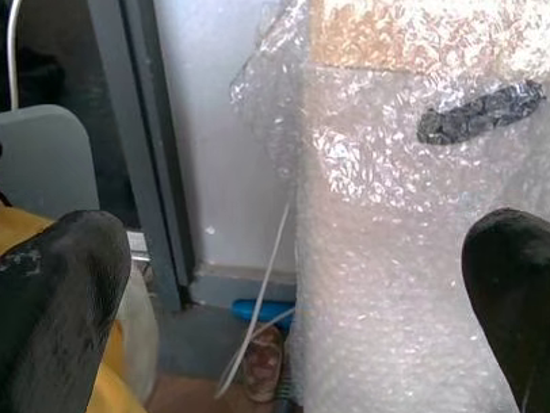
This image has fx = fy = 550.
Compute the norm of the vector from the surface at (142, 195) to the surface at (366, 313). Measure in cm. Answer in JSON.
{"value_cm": 72.5}
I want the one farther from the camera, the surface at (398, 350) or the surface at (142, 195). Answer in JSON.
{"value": "surface at (142, 195)"}
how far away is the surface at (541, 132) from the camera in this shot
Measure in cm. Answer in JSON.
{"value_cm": 24.8}
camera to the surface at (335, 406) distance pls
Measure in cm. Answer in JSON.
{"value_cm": 37.4}
